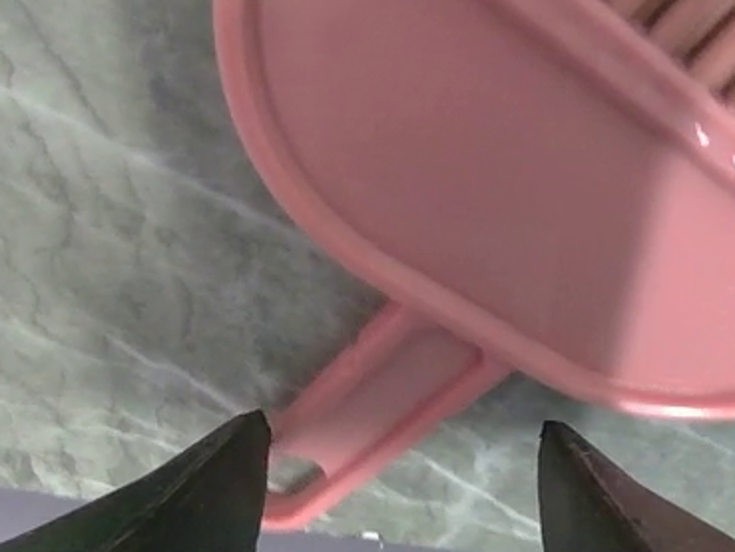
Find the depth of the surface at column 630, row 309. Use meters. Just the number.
0.122
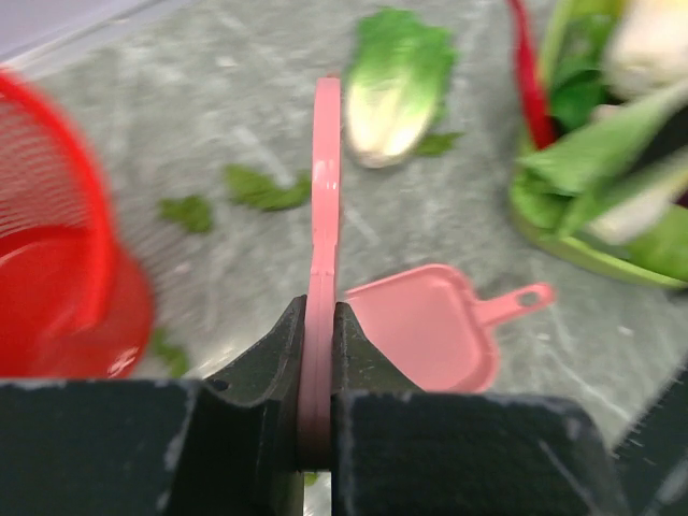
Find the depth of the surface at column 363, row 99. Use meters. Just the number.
0.419
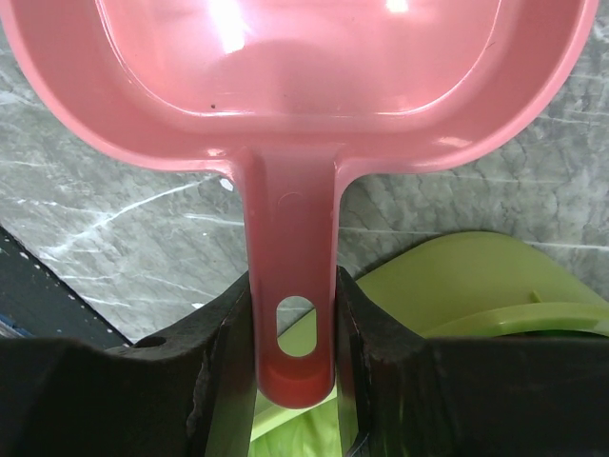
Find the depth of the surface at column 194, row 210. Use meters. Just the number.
0.201
